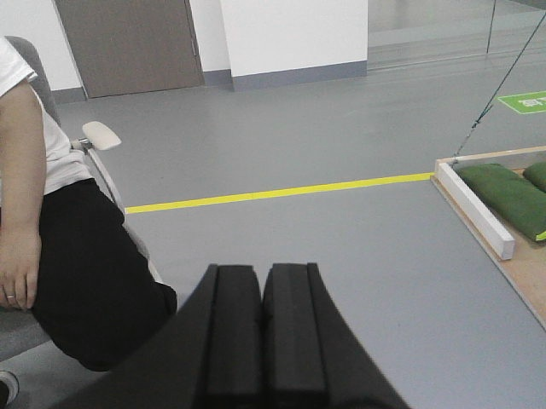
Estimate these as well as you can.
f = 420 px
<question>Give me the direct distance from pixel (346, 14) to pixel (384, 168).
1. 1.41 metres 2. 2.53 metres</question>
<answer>1. 1.41 metres</answer>
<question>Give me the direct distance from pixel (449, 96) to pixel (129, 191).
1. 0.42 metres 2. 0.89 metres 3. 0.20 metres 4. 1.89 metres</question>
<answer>4. 1.89 metres</answer>
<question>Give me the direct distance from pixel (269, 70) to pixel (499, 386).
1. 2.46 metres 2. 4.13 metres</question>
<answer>1. 2.46 metres</answer>
